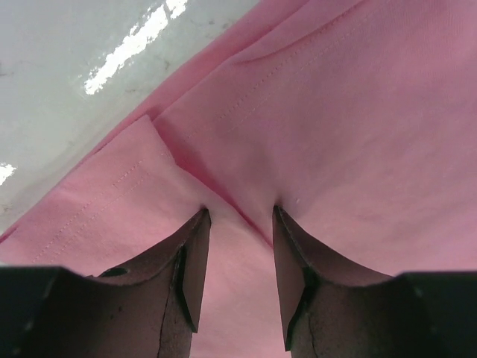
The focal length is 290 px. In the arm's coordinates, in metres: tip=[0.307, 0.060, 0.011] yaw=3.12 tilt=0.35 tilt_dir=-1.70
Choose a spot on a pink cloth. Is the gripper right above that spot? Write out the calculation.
Pink cloth: pixel (332, 110)
Going straight down, the gripper lands at: (239, 216)
Offset right in the image ≈ 0.040 m
Offset up in the image ≈ 0.055 m
Image right, in the arm's axes = (cos(yaw), sin(yaw)) = (cos(3.12), sin(3.12)) = (-1.000, 0.022)
Image up, in the arm's axes = (-sin(yaw), cos(yaw)) = (-0.022, -1.000)
Move = offset right × image right + offset up × image up = 0.040 × (-1.000, 0.022) + 0.055 × (-0.022, -1.000) = (-0.041, -0.054) m
New position = tip + move = (0.307, 0.060) + (-0.041, -0.054) = (0.266, 0.006) m
Length of the move = √((-0.041)² + (-0.054)²) = 0.068 m
Lined up (within 0.02 m)? 0.068 ≥ 0.02, so no
